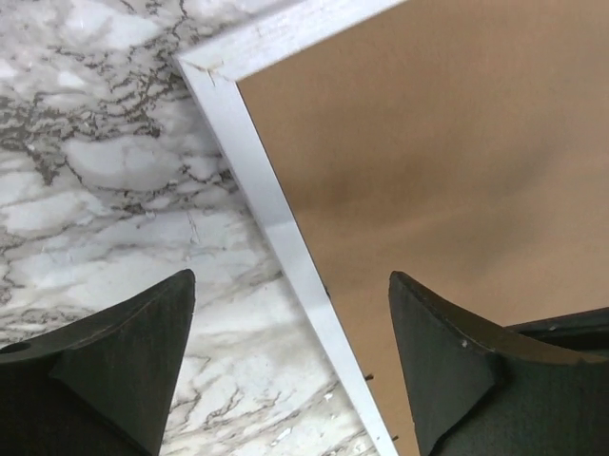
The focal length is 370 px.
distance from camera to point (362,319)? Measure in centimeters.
Roughly 23.5 centimeters.

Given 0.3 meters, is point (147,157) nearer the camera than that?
Yes.

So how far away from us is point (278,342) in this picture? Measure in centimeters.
Estimated at 22.7 centimeters.

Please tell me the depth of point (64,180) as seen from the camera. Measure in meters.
Somewhere near 0.140 meters.

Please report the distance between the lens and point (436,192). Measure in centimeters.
Estimated at 21.2 centimeters.

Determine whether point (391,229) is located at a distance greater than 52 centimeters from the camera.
No.

